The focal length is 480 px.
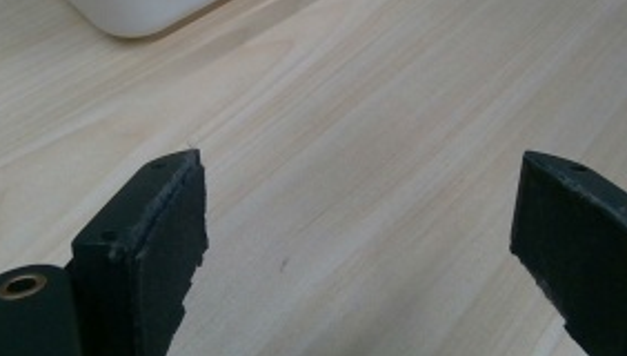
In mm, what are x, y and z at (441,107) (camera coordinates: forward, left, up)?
(203, -54, 30)

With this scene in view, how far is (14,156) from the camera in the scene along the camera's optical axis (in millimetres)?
185

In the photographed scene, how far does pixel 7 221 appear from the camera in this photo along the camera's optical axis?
0.171 metres

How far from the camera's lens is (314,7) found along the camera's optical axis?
0.238 meters

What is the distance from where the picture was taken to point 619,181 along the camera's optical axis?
0.185 m

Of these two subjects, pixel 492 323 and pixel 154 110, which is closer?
pixel 492 323

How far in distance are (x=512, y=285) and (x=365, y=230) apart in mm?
52

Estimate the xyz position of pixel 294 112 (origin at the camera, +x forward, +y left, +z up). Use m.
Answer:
(0.201, 0.008, 0.028)

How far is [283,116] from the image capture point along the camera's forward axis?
19.9cm

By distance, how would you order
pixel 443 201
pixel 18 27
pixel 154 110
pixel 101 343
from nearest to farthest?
pixel 101 343
pixel 443 201
pixel 154 110
pixel 18 27

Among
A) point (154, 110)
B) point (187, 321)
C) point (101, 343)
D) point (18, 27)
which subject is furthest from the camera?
point (18, 27)

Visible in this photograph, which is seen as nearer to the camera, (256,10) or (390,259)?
(390,259)

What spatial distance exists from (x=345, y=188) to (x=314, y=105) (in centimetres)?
4.2

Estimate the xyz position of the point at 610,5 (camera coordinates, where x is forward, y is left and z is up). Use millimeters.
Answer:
(244, -155, 90)

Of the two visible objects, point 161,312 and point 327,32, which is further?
point 327,32

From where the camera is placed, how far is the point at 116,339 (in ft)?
0.231

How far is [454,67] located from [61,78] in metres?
0.175

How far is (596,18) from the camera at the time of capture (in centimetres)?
23.8

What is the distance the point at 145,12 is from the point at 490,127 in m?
0.154

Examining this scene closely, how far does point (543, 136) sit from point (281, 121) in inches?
4.24

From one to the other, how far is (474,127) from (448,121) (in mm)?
11

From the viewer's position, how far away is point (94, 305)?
7.0 cm

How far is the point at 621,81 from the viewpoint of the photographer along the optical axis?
0.214m
